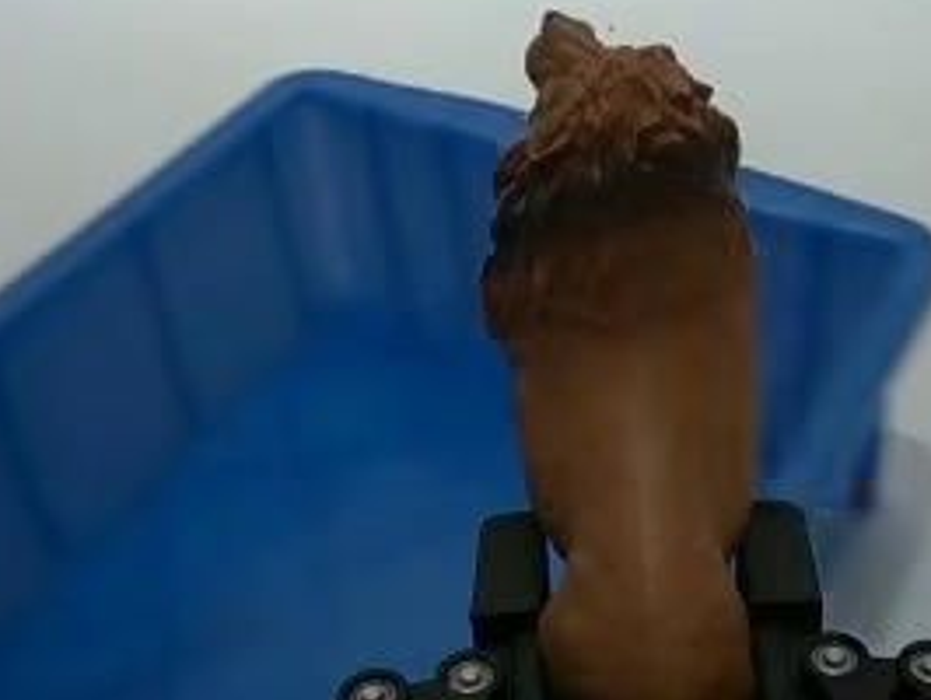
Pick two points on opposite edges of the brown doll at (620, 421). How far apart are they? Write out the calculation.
Physical size ≈ 2.8 cm
Edges: (519, 421), (761, 421)
Apparent size = 761 - 519 = 242 px
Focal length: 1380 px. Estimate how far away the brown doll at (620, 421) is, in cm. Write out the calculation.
Distance from the camera = focal length × physical size / apparent size = 1380 × 2.8 / 242 = 16.0 cm
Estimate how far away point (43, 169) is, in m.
0.455
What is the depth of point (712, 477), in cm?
15.9
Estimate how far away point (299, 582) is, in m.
0.314
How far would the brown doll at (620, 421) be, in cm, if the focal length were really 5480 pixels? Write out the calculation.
Distance from the camera = focal length × physical size / apparent size = 5480 × 2.8 / 242 = 63.4 cm
